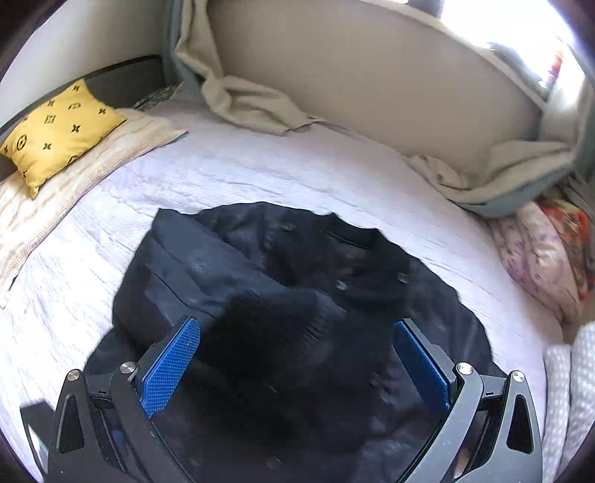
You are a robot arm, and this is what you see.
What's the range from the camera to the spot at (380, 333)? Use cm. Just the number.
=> 26.9
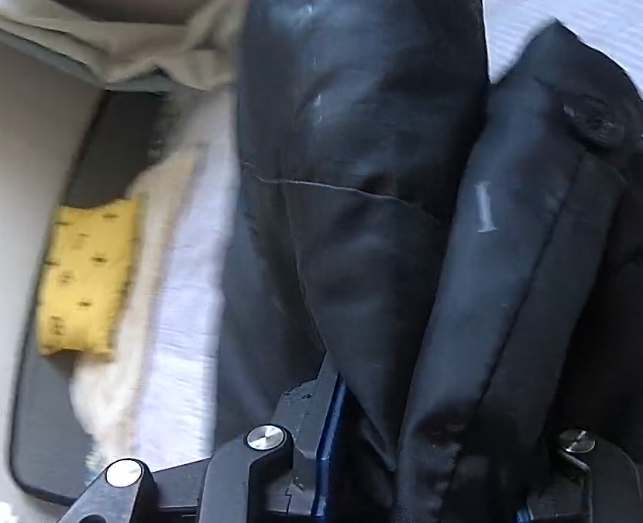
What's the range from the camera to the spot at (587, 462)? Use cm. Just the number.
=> 6.8
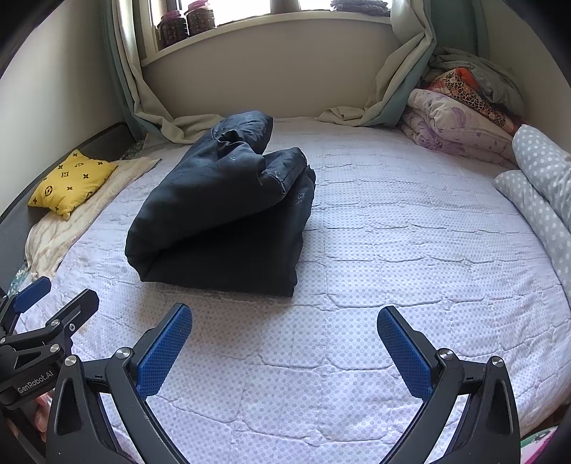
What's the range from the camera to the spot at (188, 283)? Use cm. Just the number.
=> 26.8
